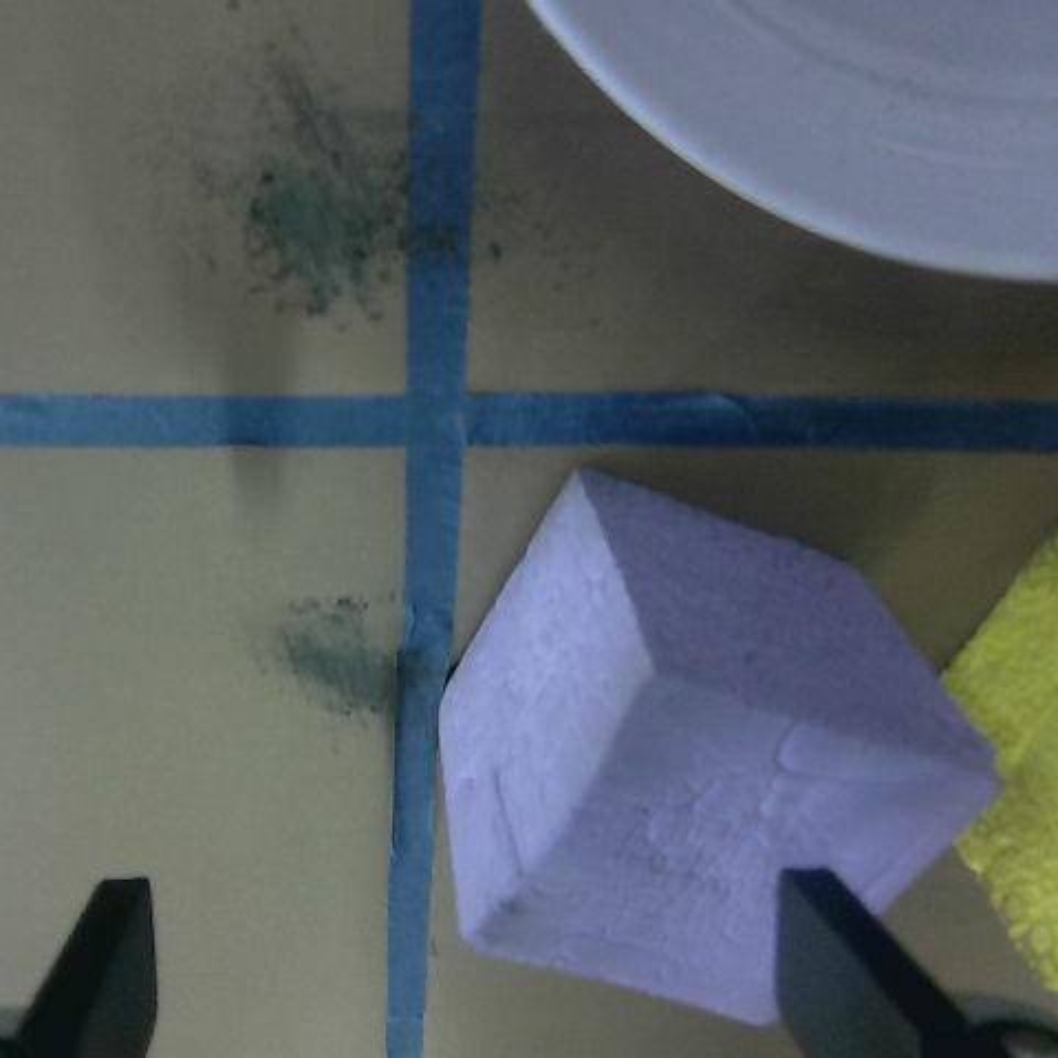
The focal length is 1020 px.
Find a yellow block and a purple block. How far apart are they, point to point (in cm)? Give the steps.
Yellow block: at (1023, 816), depth ~ 17.7 cm
Purple block: at (704, 816), depth ~ 14.3 cm
Gap across the image ~ 6.8 cm
Depth gap = 17.7 - 14.3 = 3.4 cm
Distance = sqrt(gap across the image**2 + depth gap**2) = sqrt(6.8**2 + 3.4**2) = 7.6 cm
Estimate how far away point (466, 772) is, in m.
0.181
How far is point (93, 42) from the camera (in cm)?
14.7
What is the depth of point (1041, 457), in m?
0.179
